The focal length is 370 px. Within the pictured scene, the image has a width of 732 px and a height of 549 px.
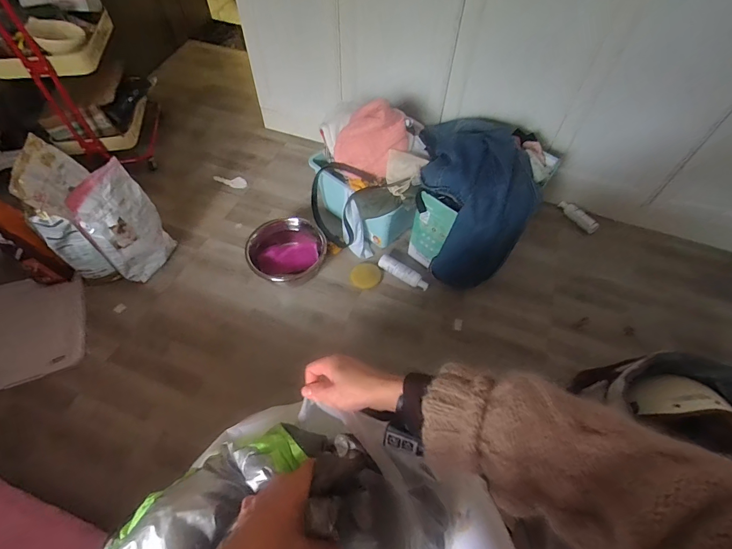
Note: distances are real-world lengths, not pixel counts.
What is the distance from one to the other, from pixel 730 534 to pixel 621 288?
113.5 cm

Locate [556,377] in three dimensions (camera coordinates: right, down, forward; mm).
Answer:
(524, 285, 1030)

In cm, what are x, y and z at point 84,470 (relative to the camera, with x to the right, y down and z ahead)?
(-64.1, 44.7, 85.0)

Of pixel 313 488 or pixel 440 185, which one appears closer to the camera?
pixel 313 488

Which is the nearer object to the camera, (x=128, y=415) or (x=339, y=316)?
(x=128, y=415)

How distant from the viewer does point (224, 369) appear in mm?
1033

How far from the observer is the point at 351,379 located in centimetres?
43.7

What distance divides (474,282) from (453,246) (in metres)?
0.16

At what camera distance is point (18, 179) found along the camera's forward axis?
93.1 cm

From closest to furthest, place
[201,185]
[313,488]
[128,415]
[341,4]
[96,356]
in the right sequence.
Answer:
[313,488] < [128,415] < [96,356] < [341,4] < [201,185]

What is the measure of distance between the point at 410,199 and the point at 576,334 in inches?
26.64

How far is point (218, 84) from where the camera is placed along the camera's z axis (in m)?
1.80

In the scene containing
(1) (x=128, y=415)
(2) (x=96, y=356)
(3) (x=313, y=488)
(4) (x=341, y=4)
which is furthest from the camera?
(4) (x=341, y=4)

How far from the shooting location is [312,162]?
125.1 centimetres

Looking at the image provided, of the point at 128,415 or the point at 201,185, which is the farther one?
the point at 201,185

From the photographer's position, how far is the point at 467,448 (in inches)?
13.80

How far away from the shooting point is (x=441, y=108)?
1314 mm

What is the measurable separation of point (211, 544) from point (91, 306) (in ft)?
3.36

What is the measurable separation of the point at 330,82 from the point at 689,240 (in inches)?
60.24

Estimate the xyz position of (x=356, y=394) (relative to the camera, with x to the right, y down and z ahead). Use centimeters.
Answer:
(-1.1, 13.8, 43.1)

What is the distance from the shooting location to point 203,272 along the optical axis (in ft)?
4.12

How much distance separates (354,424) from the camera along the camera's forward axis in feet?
1.49

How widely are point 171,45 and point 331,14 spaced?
105.1cm
